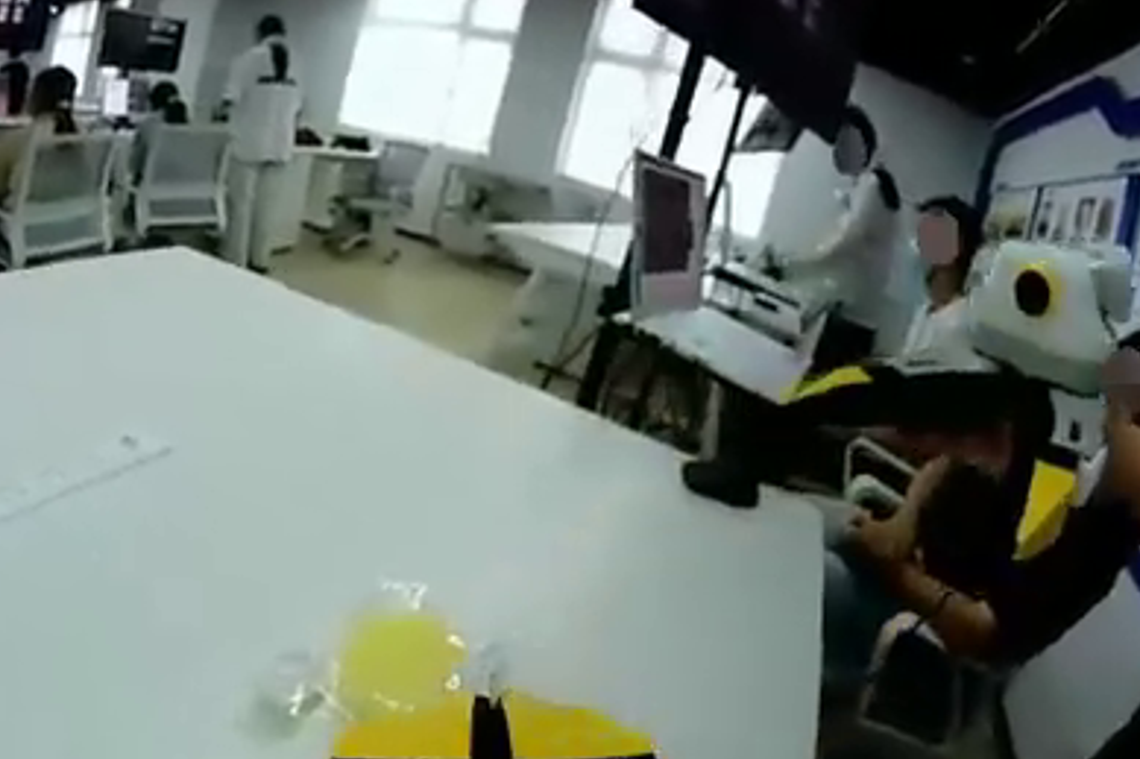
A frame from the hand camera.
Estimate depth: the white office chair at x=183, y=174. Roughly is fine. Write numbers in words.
One hundred five inches.
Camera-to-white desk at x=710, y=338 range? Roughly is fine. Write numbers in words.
Thirty-five inches.
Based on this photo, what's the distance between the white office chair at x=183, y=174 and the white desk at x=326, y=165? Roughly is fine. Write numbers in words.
Seventy-seven inches.
